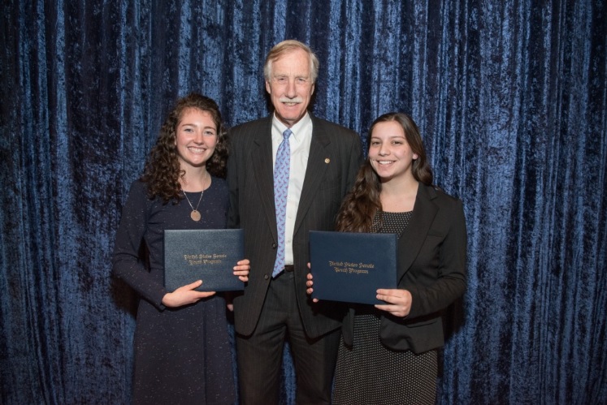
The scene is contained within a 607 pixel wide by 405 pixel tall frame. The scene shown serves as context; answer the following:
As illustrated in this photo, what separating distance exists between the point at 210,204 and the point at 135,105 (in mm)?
935

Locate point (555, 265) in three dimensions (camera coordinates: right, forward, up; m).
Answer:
(1.36, 2.40, -0.34)

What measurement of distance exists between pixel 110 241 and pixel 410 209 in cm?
163

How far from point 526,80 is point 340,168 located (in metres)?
1.20

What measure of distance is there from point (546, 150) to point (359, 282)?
145cm

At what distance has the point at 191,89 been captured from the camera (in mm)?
2342

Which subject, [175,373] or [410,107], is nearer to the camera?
[175,373]

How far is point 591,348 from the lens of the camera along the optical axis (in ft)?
8.03

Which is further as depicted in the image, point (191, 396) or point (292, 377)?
point (292, 377)

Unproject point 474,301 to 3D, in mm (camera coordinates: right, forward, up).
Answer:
(924, 2406, -537)

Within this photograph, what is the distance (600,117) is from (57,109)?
9.47ft

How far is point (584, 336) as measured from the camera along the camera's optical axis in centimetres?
244

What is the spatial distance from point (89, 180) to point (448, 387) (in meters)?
2.25

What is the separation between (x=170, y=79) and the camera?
2.33 m

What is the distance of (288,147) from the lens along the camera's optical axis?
186 cm

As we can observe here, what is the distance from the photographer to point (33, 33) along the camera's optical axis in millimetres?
2348

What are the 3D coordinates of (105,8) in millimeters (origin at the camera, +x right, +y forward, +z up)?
(-1033, 2314, 1012)

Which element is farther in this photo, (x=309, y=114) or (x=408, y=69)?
(x=408, y=69)

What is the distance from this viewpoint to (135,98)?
2336 mm

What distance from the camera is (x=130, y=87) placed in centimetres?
234

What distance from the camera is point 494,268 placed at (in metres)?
2.38
